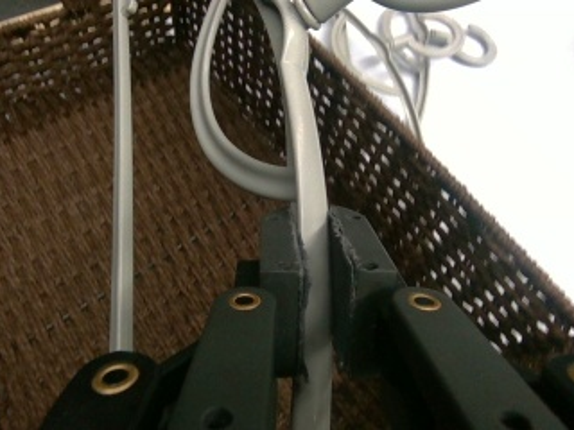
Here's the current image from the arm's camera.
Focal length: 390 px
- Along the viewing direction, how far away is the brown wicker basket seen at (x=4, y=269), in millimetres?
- About 258 mm
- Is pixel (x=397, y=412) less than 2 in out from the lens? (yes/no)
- No
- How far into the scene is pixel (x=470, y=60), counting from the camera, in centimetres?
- About 43.4 cm
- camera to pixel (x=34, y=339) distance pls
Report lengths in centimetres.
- About 24.3 cm
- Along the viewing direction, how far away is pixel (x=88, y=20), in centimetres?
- About 30.3 cm
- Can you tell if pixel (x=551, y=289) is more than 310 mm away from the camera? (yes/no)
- No
